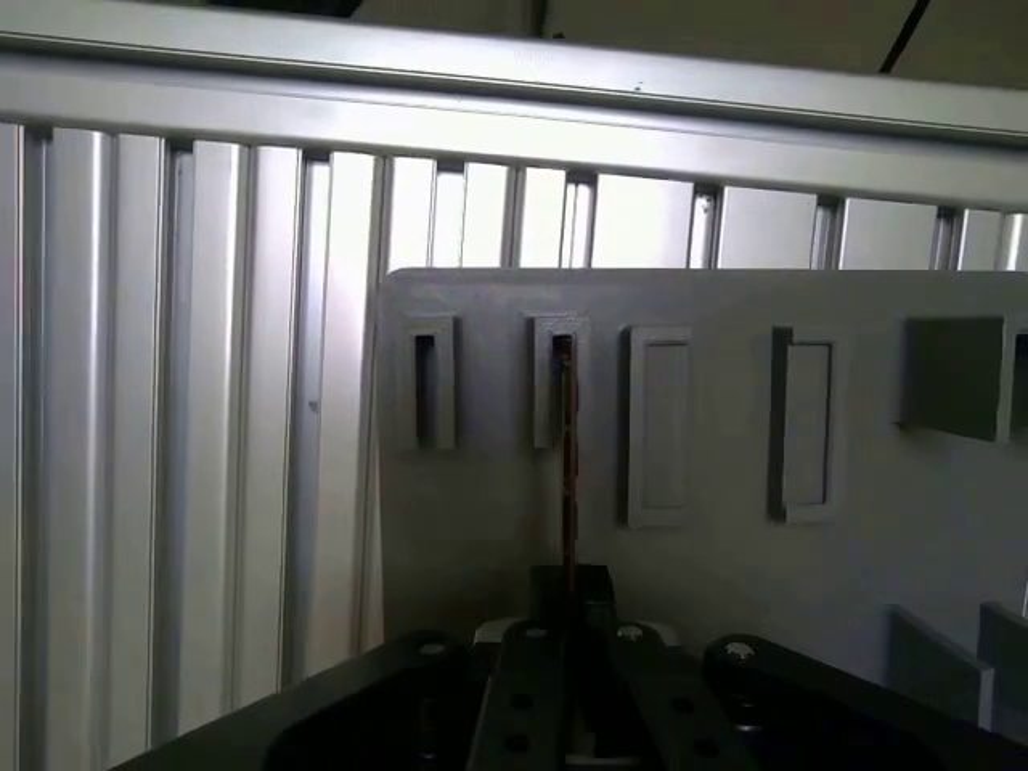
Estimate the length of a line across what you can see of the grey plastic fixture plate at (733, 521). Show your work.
Actual size ≈ 11.7 cm
Edges: (700, 648), (703, 272)
Apparent size = √((703 − 700)² + (648 − 272)²) = 376 px
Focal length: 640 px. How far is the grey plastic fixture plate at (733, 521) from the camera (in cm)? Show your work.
Distance from the camera = focal length × actual size / apparent size = 640 × 11.7 / 376 = 19.9 cm
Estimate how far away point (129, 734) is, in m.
0.198
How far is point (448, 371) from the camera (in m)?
0.167
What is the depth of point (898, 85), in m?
0.194
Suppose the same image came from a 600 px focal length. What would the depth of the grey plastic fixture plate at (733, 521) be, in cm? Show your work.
Distance from the camera = focal length × actual size / apparent size = 600 × 11.7 / 376 = 18.7 cm
